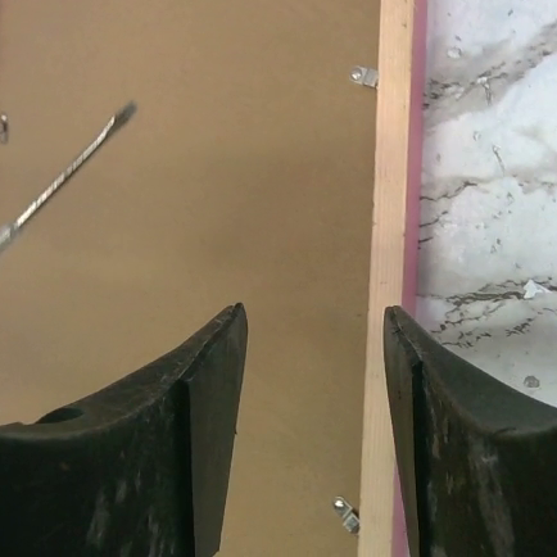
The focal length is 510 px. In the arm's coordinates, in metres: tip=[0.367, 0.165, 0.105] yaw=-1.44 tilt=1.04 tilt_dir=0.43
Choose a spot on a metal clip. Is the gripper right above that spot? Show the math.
Metal clip: at (347, 512)
Spot straight below the gripper: (407, 312)
Error right in the image ≈ -0.030 m
Error up in the image ≈ -0.090 m
Image right, in the arm's axes = (cos(yaw), sin(yaw)) = (cos(-1.44), sin(-1.44)) = (0.130, -0.991)
Image up, in the arm's axes = (-sin(yaw), cos(yaw)) = (0.991, 0.130)
Move = error right * image right + error up * image up = -0.030 * (0.130, -0.991) + (-0.090) * (0.991, 0.130) = (-0.093, 0.018) m
Target = tip + move = (0.367, 0.165) + (-0.093, 0.018) = (0.274, 0.183) m
Distance to move = sqrt((-0.093)^2 + 0.018^2) = 0.095 m
Lined up (within 0.02 m)? 0.095 >= 0.02, so no
